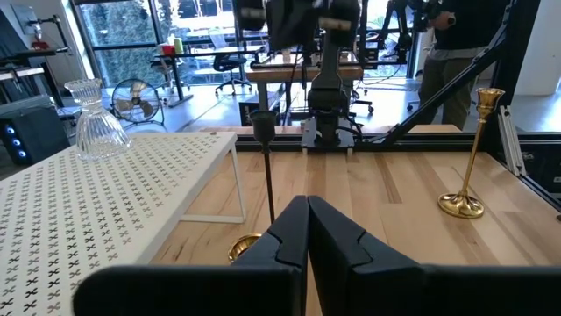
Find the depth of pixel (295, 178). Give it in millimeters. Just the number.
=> 613
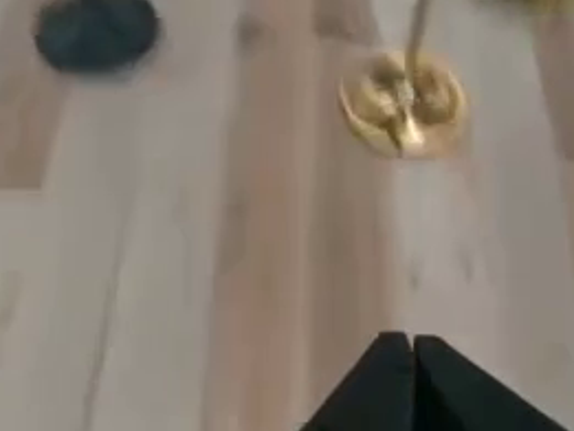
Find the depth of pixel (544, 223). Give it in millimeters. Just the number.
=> 347
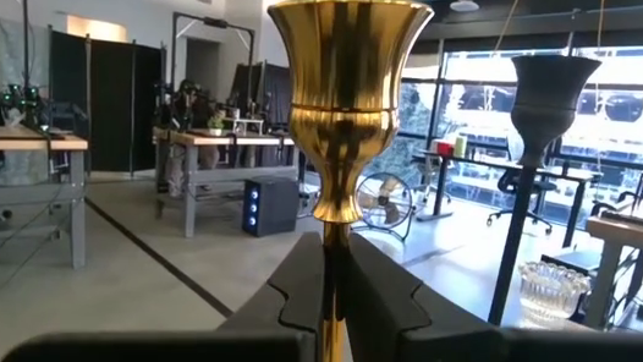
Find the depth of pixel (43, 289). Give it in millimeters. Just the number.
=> 2270
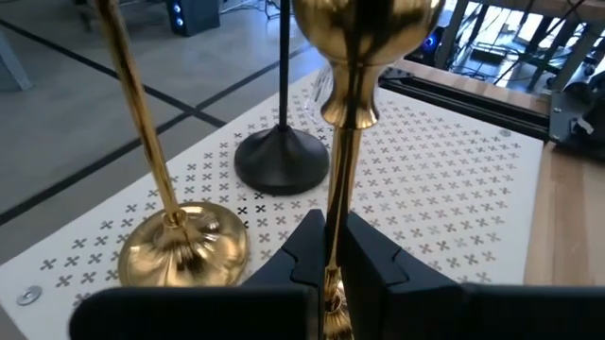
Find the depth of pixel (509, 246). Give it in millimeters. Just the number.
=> 183
